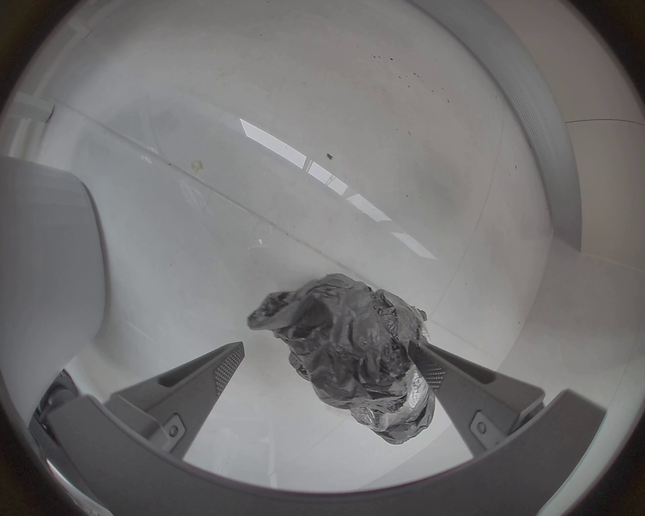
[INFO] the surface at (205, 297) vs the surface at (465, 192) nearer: The surface at (205, 297).
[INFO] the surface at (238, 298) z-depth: 126 mm.
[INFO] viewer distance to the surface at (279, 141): 110 mm.
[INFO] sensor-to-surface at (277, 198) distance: 118 mm.
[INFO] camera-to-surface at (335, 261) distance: 138 mm.
